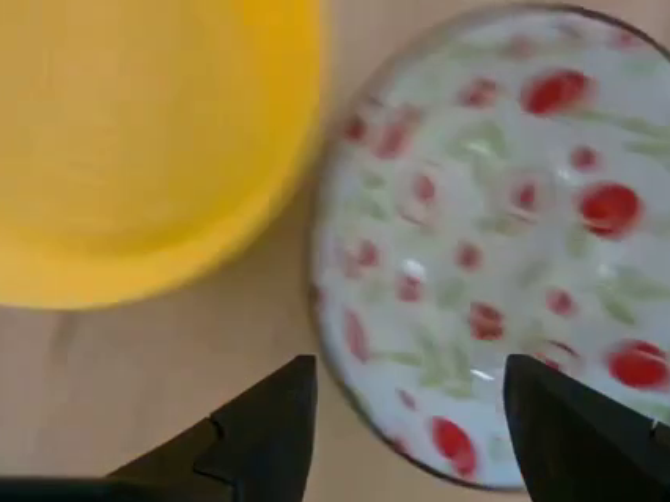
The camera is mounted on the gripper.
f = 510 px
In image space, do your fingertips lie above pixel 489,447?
yes
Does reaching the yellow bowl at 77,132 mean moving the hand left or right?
left
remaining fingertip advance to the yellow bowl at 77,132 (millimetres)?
45
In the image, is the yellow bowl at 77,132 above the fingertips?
yes
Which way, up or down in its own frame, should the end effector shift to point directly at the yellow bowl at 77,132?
up
